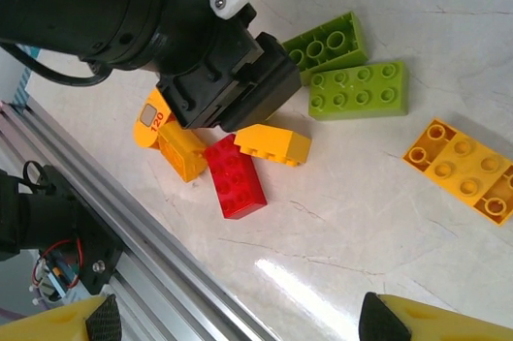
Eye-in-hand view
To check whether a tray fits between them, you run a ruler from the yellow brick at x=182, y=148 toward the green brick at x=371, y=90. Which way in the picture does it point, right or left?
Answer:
Right.
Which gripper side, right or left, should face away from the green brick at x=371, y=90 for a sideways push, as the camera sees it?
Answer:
Left.
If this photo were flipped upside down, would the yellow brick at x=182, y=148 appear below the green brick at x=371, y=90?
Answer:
No.
